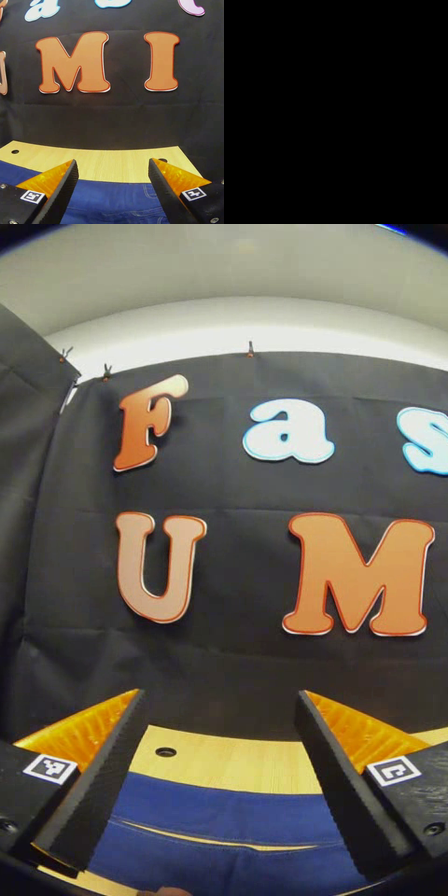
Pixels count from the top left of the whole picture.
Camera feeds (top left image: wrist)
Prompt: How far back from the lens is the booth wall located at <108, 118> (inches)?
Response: 25.0

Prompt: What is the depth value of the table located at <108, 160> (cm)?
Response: 61.8

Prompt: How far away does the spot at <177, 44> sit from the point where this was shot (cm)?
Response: 50.1

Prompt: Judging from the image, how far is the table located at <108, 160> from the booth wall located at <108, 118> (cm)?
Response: 22.3

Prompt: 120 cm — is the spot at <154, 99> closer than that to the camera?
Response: yes

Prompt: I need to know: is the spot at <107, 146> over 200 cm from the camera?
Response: no

